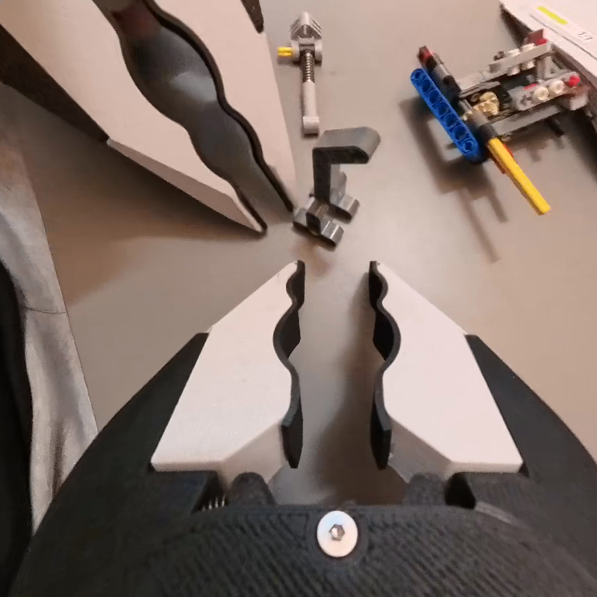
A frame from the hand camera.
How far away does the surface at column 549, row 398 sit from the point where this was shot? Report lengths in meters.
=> ~0.138 m.
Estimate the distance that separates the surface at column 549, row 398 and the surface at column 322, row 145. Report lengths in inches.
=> ~5.6 in.
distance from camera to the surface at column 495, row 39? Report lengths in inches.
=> ~7.1 in.
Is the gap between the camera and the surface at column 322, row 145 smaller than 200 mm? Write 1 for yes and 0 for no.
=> 1
